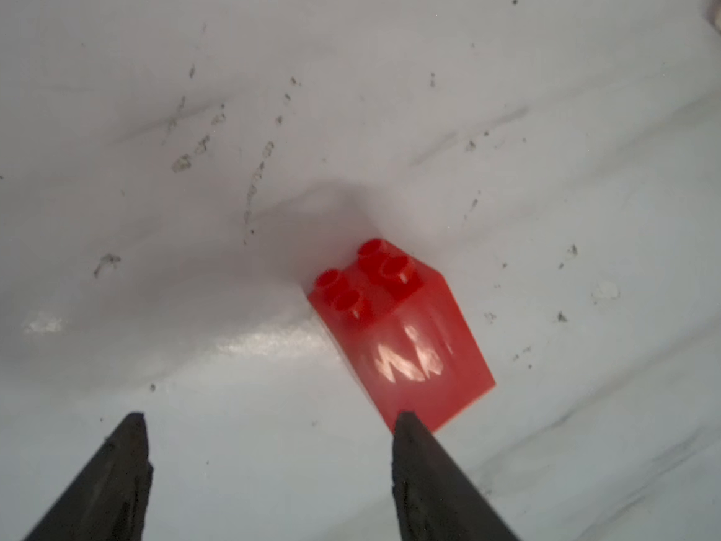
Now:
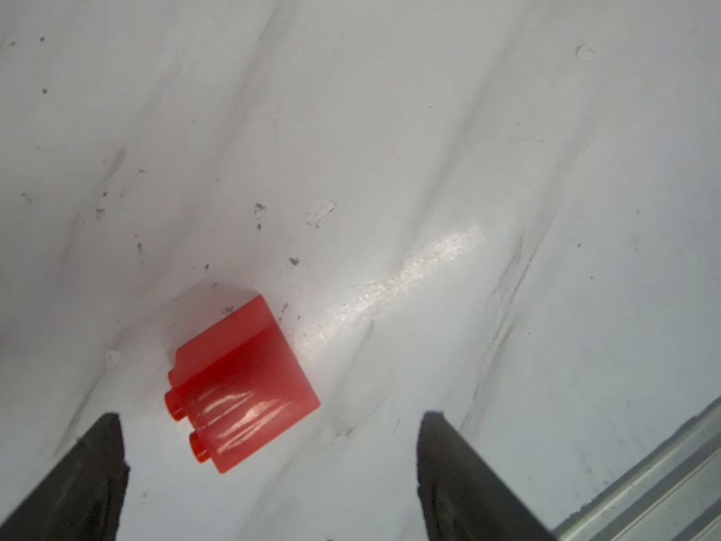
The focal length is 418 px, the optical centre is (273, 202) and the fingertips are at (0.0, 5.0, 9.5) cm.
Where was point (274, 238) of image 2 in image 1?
[563, 285]
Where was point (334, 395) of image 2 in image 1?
[502, 452]
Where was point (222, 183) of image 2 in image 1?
[565, 205]
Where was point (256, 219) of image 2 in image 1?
[563, 258]
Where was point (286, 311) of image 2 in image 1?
[524, 354]
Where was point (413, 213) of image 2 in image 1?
[655, 352]
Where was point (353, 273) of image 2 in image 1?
[587, 362]
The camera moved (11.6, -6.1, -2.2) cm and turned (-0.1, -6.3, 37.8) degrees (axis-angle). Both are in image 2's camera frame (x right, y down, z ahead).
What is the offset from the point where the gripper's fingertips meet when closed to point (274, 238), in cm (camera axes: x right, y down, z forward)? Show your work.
Same point in image 1: (563, 285)
Lens distortion: small
Corrected for the turn = (563, 285) rotated by (0.1, 6.3, -37.8) degrees = (623, 63)
Disparity in x = 623 - 274 = 349 px
Pixels from centre = 623 - 273 = 350 px
Depth = (focal length * move right - pixels from centre * move ahead) / disparity = (418 * 11.6 - 350 * (-2.2)) / 349 = (4848.8 - (-770)) / 349 = 5618.8 / 349 = 16.1 cm
Right of the camera = (x - centre x) * depth / focal length = (274 - 273) * 16.1 / 418 = 0.0 cm
Down from the camera = (y - centre y) * depth / focal length = (238 - 202) * 16.1 / 418 = 1.4 cm
From the fingertips = (right, down, depth) - fingertips = (0.0, 1.4, 16.1) - (0.0, 5.0, 9.5) = (0.0, -3.6, 6.6) cm
Between the fingers? no
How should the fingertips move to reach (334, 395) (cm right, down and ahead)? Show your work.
Same point in image 1: (502, 452)
Lens distortion: small
Corrected for the turn = (502, 452) rotated by (0.1, 6.3, -37.8) degrees = (681, 248)
Disparity in x = 681 - 334 = 347 px
Pixels from centre = 681 - 273 = 408 px
Depth = (focal length * move right - pixels from centre * move ahead) / disparity = (418 * 11.6 - 408 * (-2.2)) / 347 = (4848.8 - (-897.6)) / 347 = 5746.4 / 347 = 16.6 cm
Right of the camera ~ 2.4 cm
Down from the camera ~ 7.2 cm
From the fingertips = (right, down, depth) - fingertips = (2.4, 7.2, 16.6) - (0.0, 5.0, 9.5) = (2.4, 2.2, 7.1) cm
Between the fingers? no
